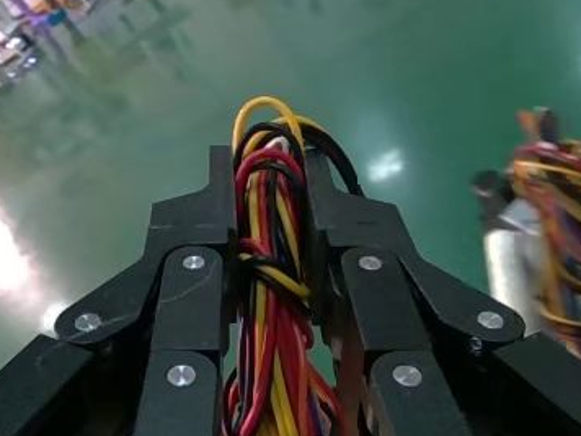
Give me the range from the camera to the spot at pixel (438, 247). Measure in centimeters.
209.7 centimeters
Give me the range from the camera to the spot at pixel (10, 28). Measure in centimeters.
800.4 centimeters
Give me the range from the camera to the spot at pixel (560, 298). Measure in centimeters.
45.3 centimeters
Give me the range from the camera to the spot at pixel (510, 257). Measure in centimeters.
60.5 centimeters
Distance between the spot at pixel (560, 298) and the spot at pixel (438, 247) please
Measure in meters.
1.664 meters
